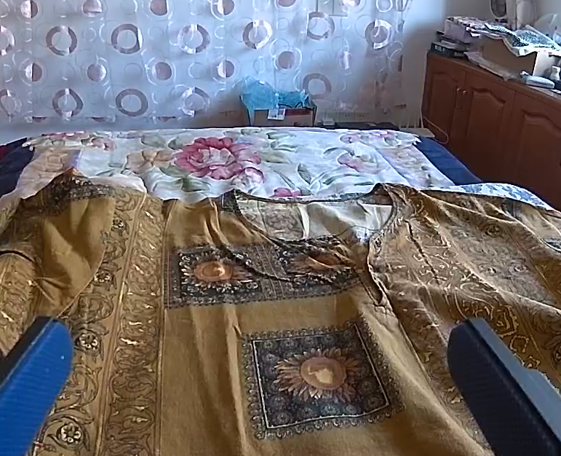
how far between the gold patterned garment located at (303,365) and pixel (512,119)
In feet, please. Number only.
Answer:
6
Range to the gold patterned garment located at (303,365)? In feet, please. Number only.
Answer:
1
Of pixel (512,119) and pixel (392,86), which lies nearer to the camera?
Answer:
pixel (512,119)
